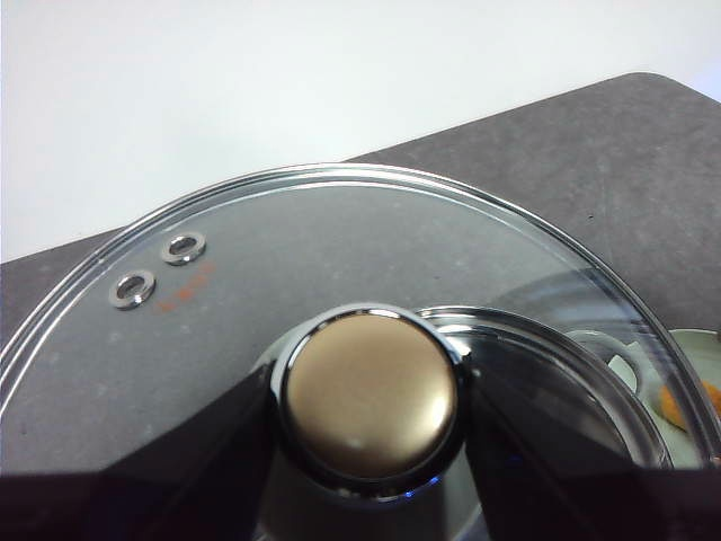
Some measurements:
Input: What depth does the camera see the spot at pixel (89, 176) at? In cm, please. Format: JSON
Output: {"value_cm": 66.7}
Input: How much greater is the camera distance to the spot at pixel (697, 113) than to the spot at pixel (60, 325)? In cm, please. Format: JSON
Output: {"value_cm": 65.7}
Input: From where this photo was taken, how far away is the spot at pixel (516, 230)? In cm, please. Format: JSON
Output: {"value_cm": 21.7}
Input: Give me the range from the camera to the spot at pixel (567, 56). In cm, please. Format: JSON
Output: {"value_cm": 85.6}
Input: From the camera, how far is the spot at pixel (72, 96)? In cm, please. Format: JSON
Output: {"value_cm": 60.4}
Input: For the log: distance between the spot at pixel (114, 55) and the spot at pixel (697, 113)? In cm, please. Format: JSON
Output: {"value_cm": 87.7}
